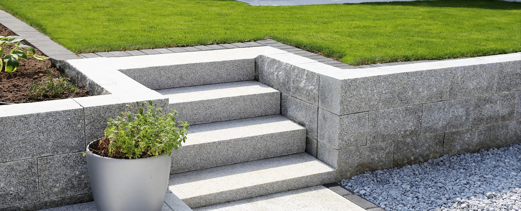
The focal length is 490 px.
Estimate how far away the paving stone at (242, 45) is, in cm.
671.9
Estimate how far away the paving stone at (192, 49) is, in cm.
644.1
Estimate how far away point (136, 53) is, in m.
6.141
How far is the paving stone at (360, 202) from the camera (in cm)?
440.2
